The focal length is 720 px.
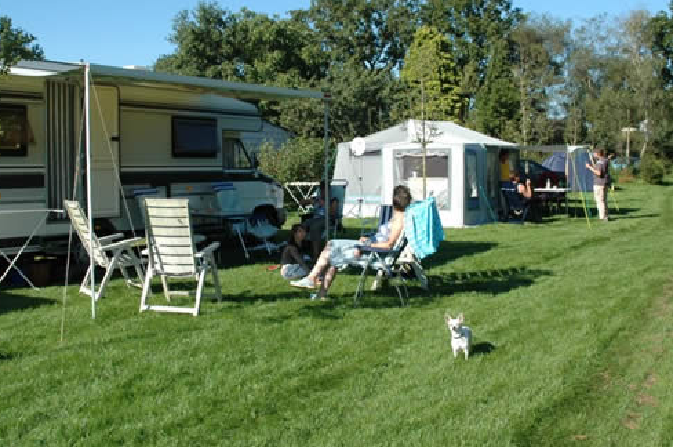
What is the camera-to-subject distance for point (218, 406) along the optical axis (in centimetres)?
409

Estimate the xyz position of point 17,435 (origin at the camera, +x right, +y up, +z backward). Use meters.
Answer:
(-1.61, -1.07, -3.64)

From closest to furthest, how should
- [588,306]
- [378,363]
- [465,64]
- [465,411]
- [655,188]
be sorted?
[465,411] < [378,363] < [588,306] < [655,188] < [465,64]

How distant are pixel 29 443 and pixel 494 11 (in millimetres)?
45960

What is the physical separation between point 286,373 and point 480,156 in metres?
11.2

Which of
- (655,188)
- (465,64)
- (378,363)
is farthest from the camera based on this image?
(465,64)

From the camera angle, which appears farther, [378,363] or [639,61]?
[639,61]

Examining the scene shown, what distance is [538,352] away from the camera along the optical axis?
17.1ft

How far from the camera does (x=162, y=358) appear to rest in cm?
495

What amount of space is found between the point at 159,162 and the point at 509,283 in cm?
492

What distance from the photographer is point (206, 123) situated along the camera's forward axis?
10.5 metres

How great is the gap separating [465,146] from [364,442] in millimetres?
11477

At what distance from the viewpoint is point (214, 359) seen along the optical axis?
16.2ft

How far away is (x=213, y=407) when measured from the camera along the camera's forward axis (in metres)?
4.07

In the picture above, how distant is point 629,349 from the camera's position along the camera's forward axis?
5396 millimetres

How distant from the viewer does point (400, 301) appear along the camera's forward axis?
22.6 feet

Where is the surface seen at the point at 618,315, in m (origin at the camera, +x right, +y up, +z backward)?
(2.48, -0.80, -6.43)

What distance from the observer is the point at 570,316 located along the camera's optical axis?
20.7 feet

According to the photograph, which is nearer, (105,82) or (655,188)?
(105,82)

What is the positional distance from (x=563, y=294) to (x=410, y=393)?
11.4ft

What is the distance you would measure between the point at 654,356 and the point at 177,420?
3.39m

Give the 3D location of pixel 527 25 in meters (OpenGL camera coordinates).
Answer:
(11.84, 12.29, -44.15)

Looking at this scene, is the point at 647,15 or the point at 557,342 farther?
the point at 647,15
